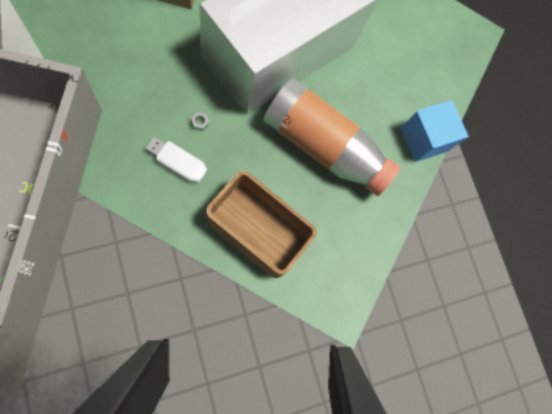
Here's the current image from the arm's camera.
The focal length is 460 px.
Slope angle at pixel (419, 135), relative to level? About 89°.
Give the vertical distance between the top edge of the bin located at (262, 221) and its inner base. About 1.1 inches.
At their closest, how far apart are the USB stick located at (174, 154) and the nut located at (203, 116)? About 0.9 inches.
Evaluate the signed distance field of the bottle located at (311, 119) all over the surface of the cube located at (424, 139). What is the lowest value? About 1.2 inches.
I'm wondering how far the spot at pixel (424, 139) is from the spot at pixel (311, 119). About 4.0 inches.
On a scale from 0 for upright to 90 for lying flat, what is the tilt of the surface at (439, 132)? About 90°.
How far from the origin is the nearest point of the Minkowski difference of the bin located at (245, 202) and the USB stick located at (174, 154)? About 0.9 inches.
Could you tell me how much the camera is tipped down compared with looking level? About 73°.
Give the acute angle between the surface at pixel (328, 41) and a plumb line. About 0°.
